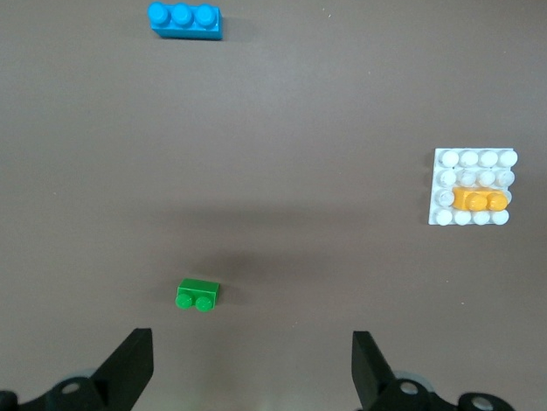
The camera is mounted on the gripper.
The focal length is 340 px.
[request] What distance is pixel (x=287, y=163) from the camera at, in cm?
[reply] Approximately 54.6cm.
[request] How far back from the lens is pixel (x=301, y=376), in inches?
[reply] I'd say 24.9in.
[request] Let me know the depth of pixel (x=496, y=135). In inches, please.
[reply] 21.5in from the camera.
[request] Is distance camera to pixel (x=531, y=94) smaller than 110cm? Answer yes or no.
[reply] yes
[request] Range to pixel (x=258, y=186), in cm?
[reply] Looks like 55.3cm.
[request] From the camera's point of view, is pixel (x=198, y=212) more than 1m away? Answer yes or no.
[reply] no
